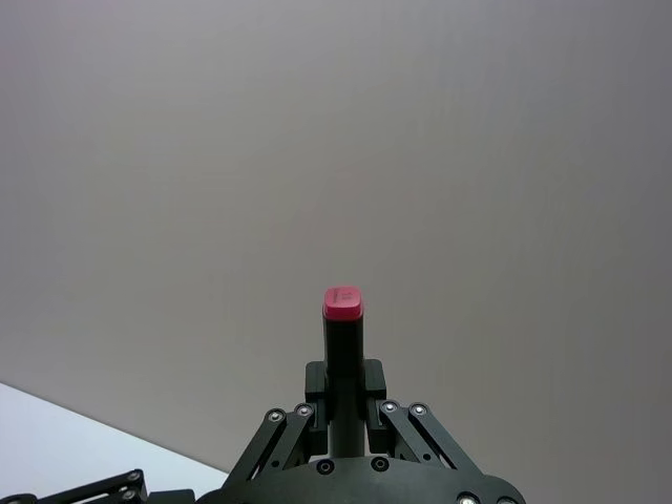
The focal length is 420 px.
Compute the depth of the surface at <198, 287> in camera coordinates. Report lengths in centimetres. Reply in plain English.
The range from the camera to the surface at <198, 287> is 44.0 cm.
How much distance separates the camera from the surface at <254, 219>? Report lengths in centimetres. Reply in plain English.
The camera sees the surface at <254, 219> at a depth of 40.1 cm.
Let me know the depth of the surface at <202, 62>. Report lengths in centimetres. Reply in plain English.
The camera depth at the surface at <202, 62> is 39.5 cm.
